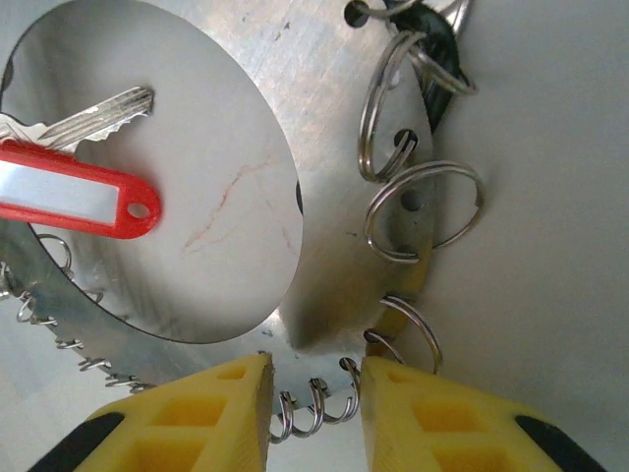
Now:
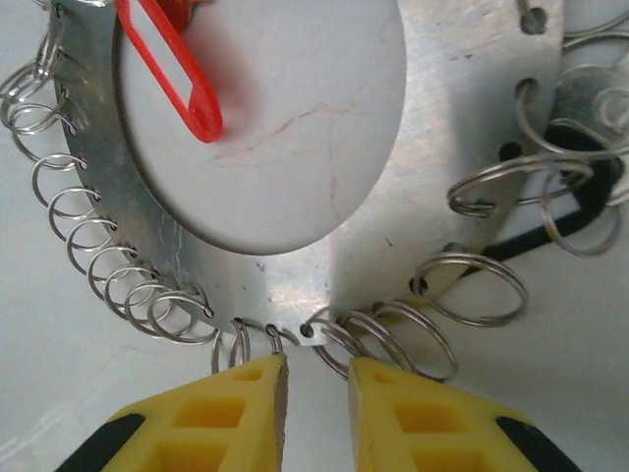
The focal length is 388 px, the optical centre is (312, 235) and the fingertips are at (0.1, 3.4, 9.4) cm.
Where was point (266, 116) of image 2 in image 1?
[208, 194]
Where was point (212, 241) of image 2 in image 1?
[211, 337]
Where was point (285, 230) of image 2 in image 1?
[266, 287]
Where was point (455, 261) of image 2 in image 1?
[414, 261]
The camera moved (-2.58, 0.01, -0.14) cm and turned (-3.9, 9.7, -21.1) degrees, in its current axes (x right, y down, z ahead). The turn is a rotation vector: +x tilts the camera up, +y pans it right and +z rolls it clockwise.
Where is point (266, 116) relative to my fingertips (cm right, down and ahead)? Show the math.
In image 1: (208, 194)
Lens distortion: small
With the camera's turn undone = (208, 194) rotated by (3.9, -9.7, 21.1) degrees = (162, 114)
Shift in x = 162 − 266 = -104 px
Pixels from centre = 162 − 312 = -150 px
Depth = (focal length × move right − pixels from centre × move ahead) / shift = (388 × (-2.58) − (-150) × (-0.14)) / (-104) = (-1001.04 − 21) / (-104) = -1022.04 / (-104) = 9.8 cm
Right of the camera = (x − centre x) × depth / focal length = (266 − 312) × 9.8 / 388 = -1.2 cm
Down from the camera = (y − centre y) × depth / focal length = (116 − 235) × 9.8 / 388 = -3.0 cm
Offset = (right, down, depth) − fingertips = (-1.2, -3.0, 9.8) − (0.1, 3.4, 9.4) = (-1.3, -6.4, 0.4) cm
Between the fingers? no
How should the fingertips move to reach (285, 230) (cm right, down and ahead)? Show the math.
In image 1: (266, 287)
Lens distortion: small
With the camera's turn undone = (266, 287) rotated by (3.9, -9.7, 21.1) degrees = (188, 229)
Shift in x = 188 − 285 = -97 px
Pixels from centre = 188 − 312 = -124 px
Depth = (focal length × move right − pixels from centre × move ahead) / shift = (388 × (-2.58) − (-124) × (-0.14)) / (-97) = (-1001.04 − 17.36) / (-97) = -1018.4 / (-97) = 10.5 cm
Right of the camera = (x − centre x) × depth / focal length = (285 − 312) × 10.5 / 388 = -0.7 cm
Down from the camera = (y − centre y) × depth / focal length = (230 − 235) × 10.5 / 388 = -0.1 cm
Offset = (right, down, depth) − fingertips = (-0.7, -0.1, 10.5) − (0.1, 3.4, 9.4) = (-0.8, -3.5, 1.1) cm
Between the fingers? no
